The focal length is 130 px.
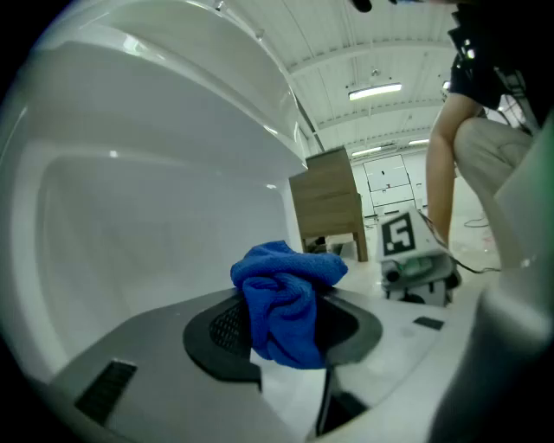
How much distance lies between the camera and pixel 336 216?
84.3 centimetres

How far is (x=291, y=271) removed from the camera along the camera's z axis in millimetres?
73

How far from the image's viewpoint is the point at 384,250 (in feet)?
0.528

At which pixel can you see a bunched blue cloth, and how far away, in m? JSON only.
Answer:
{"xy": [285, 303], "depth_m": 0.069}

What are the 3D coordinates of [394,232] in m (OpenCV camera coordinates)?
(0.168, 0.017, 0.152)

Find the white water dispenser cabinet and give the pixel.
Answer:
(156, 216)

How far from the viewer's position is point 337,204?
32.79 inches

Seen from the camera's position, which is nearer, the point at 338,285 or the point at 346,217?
the point at 338,285

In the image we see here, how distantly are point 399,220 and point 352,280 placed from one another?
518 millimetres

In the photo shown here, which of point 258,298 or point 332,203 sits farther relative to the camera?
point 332,203

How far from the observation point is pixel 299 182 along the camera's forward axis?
0.949 metres

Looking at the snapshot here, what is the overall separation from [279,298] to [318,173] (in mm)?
934

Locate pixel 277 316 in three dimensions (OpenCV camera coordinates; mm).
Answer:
(0, 56, 67)

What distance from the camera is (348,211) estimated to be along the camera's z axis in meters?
0.797

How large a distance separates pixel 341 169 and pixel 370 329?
0.930 metres

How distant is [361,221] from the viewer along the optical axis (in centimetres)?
75.2

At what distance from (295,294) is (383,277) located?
163 millimetres

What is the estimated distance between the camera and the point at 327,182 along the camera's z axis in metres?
0.848

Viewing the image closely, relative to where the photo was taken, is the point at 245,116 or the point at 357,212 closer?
the point at 245,116
